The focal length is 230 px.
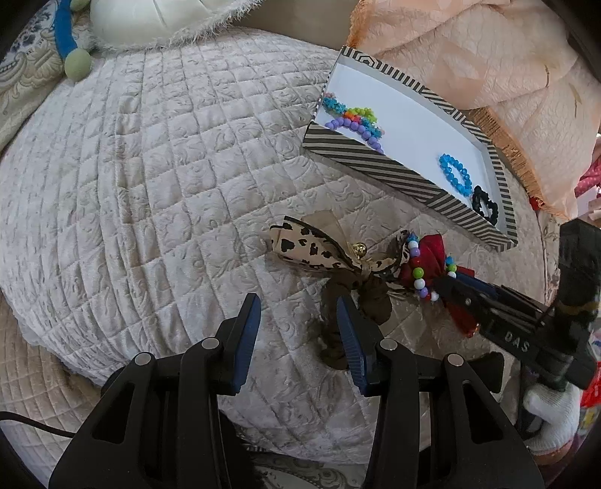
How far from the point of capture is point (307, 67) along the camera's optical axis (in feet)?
0.88

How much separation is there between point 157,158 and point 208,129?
0.06 m

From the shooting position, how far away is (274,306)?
16.0 centimetres

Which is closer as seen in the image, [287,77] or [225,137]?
[225,137]

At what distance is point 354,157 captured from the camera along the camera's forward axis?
0.20 metres

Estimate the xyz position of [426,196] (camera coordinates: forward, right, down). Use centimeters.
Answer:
(21.4, 13.7, -5.3)

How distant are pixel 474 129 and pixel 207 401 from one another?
501mm

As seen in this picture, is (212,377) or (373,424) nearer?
(212,377)

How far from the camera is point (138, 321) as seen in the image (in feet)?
0.44

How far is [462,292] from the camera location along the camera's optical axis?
5.85 inches

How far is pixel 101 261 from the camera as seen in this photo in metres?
0.14

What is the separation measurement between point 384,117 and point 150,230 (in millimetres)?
298

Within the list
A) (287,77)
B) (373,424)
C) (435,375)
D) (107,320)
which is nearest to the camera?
(435,375)

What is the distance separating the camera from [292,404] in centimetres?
14.4

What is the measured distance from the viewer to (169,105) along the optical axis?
19.4 cm

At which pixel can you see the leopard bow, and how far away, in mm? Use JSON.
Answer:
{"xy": [323, 250], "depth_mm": 156}

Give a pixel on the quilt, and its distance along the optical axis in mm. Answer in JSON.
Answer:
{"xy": [150, 188], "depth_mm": 165}

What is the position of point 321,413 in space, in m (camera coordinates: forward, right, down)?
(0.146, 0.019, 0.130)

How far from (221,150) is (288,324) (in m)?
0.16
